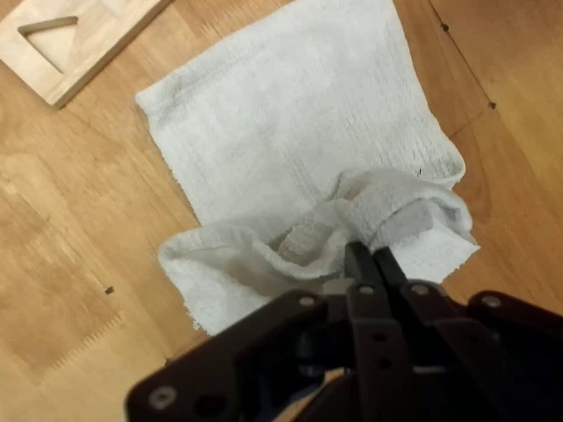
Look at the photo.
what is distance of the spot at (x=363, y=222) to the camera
16.3 centimeters
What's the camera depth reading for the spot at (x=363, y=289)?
12.6 centimeters
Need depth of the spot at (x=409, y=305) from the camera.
11.9 centimeters
